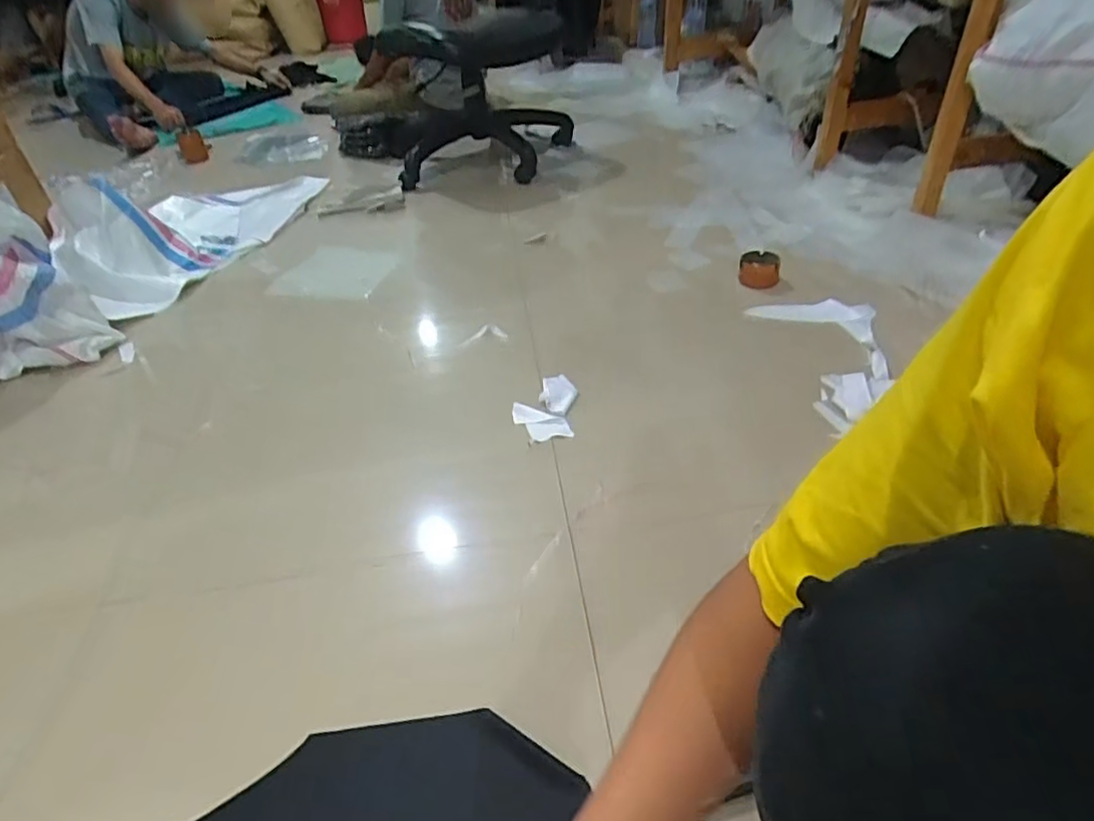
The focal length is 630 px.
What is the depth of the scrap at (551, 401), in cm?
104.8
